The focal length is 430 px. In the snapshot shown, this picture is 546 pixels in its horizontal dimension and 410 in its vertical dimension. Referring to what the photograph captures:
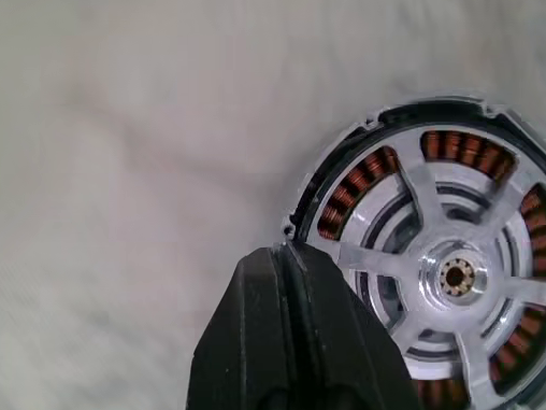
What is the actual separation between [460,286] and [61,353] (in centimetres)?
13.3

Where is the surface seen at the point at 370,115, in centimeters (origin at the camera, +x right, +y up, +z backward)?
(3.3, 3.1, -14.9)

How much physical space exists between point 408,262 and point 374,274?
11 mm

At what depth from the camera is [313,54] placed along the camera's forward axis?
6.29 inches

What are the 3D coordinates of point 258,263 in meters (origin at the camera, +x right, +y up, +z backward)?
(-0.003, -0.012, -0.084)

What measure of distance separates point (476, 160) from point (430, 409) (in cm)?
8.3

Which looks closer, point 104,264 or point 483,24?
point 104,264

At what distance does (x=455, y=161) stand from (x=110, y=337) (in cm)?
13.0

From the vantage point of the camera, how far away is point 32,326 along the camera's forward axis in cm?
13.3

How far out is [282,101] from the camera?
155mm

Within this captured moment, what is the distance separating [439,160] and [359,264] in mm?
45

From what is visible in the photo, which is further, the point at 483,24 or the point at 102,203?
the point at 483,24

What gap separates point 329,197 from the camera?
13.2cm

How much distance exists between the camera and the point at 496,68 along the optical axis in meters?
0.175

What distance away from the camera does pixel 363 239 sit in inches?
5.37

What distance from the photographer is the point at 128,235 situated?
140mm

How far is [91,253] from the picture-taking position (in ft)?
0.451

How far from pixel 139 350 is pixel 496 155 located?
0.450 feet

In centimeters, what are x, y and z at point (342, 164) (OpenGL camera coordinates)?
(2.1, 1.2, -13.3)

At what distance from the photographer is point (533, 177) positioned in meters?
0.145
